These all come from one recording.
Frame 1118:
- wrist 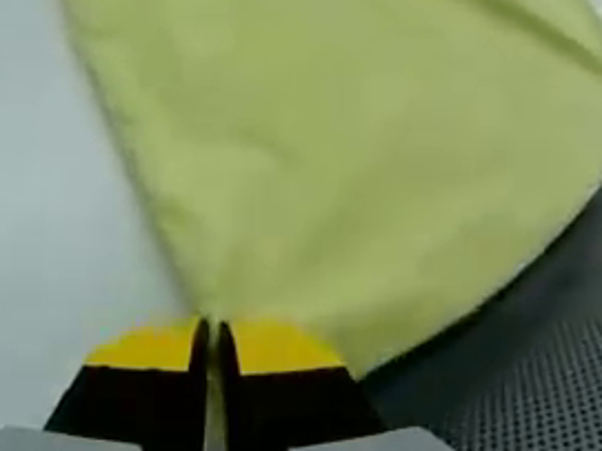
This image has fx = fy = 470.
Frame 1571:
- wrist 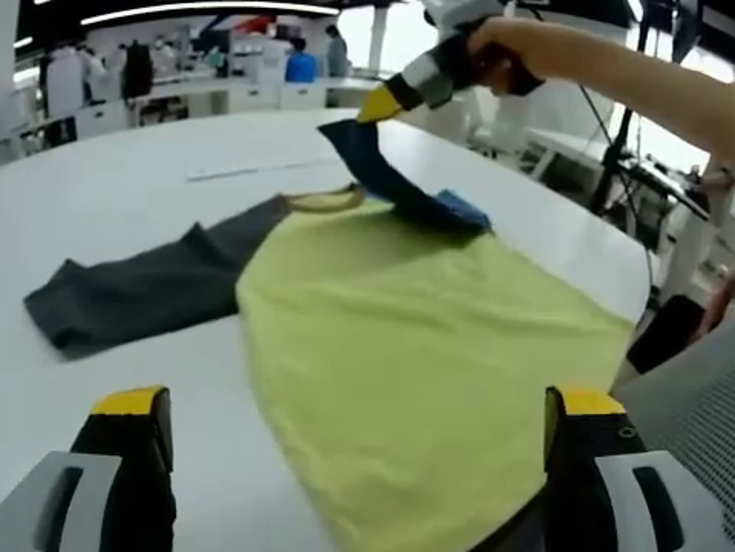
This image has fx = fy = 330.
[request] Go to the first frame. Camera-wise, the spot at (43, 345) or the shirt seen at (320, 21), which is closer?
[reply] The spot at (43, 345) is nearer.
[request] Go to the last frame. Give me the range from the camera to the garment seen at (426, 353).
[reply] Depth: 249 millimetres.
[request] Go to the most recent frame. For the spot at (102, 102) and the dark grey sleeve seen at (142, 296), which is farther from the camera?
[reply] The spot at (102, 102), it's more distant.
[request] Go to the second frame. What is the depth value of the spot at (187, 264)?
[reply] It's roughly 286 millimetres from the lens.
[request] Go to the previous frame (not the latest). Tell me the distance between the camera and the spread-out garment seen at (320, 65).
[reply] It's 173 millimetres away.
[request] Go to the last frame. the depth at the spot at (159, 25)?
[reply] The camera is 3518 millimetres from the spot at (159, 25).
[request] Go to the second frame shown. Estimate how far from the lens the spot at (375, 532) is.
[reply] Roughly 135 millimetres from the viewpoint.
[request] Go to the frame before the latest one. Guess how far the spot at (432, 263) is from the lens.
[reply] About 163 millimetres.
